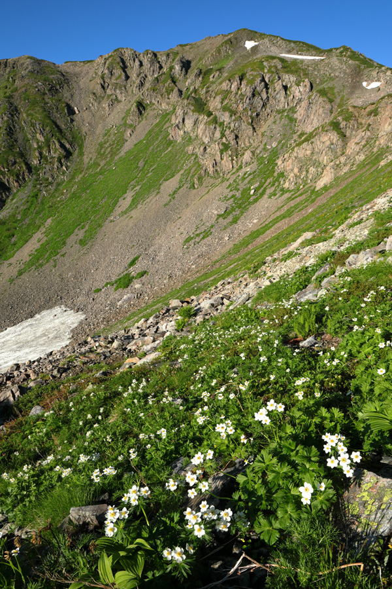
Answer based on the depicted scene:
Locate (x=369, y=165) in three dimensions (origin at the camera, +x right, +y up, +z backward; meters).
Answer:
(26.37, 19.62, -39.97)

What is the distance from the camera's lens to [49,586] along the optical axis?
2.97 metres

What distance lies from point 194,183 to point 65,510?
7449 cm

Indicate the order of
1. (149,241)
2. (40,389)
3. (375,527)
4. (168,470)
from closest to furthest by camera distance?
1. (375,527)
2. (168,470)
3. (40,389)
4. (149,241)

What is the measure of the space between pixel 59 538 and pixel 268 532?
9.17ft

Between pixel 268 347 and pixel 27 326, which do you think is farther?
pixel 27 326

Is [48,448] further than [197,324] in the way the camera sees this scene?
No

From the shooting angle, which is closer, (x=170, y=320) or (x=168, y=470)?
(x=168, y=470)

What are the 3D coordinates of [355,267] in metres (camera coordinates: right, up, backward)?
(6.74, 1.12, -11.09)

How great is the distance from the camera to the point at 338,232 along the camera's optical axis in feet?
62.3

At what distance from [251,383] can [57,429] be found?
703cm

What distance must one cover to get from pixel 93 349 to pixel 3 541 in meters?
19.1

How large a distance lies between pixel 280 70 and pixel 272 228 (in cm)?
5955

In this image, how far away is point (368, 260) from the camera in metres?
11.2

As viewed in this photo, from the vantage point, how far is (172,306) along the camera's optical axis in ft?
85.3

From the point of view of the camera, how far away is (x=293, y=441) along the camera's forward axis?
3641 millimetres

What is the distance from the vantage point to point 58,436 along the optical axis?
27.4 ft

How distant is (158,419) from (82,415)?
4182 mm

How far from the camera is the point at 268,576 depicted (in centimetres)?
276

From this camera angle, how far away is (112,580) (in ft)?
8.27

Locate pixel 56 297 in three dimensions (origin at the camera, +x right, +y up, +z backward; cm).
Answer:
(-2873, -61, -5416)

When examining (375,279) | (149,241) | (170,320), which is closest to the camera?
(375,279)

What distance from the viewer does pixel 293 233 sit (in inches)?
1255
